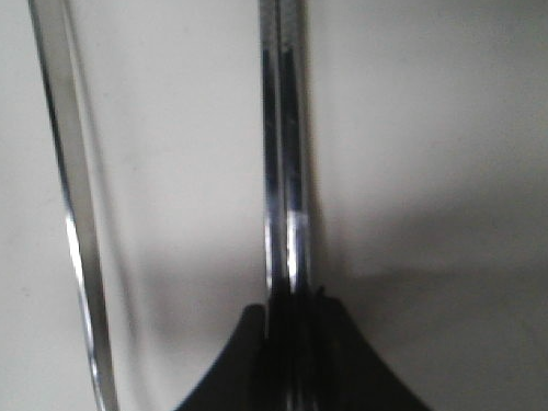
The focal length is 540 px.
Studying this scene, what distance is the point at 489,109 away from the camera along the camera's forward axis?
0.370ft

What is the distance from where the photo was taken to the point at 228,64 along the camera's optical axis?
12.5cm

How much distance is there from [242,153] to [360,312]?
46 millimetres

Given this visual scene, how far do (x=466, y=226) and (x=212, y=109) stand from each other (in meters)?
0.064

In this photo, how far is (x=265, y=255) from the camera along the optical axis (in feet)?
0.420

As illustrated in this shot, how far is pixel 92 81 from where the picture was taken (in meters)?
0.134

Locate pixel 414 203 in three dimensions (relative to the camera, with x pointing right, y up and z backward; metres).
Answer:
(0.031, 0.000, -0.119)

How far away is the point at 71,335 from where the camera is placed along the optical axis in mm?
144

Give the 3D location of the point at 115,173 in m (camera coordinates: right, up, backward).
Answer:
(-0.039, 0.008, -0.135)

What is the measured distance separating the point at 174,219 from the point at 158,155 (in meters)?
0.016

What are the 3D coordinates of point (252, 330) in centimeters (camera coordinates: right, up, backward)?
(-0.4, -2.3, -10.0)

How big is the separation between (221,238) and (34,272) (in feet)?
0.173

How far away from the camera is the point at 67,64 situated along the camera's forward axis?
5.31 inches

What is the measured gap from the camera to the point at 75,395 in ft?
0.478

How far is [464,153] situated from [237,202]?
0.052 m

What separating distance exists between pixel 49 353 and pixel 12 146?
0.055 metres

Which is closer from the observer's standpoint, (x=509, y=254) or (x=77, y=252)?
(x=509, y=254)

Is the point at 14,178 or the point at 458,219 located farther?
the point at 14,178

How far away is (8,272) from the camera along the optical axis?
14.6 cm

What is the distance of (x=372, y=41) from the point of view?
0.384 ft
